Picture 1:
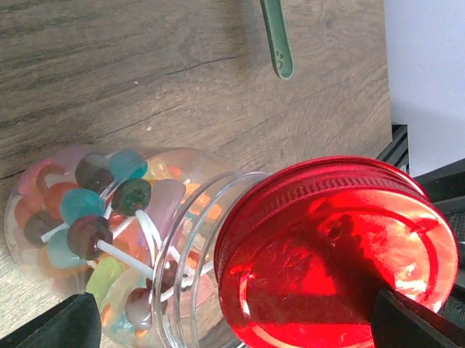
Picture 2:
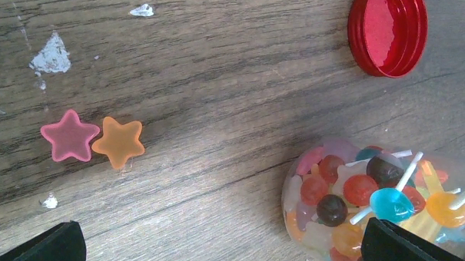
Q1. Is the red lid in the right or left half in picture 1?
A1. Right

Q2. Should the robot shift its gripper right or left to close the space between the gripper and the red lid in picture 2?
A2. Right

